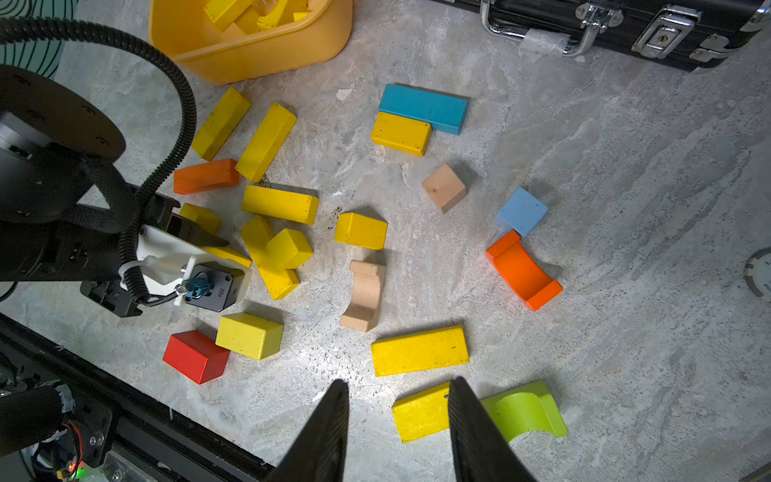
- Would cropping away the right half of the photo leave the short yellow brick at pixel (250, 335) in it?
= yes
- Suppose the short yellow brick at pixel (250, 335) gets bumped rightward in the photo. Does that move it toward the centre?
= yes
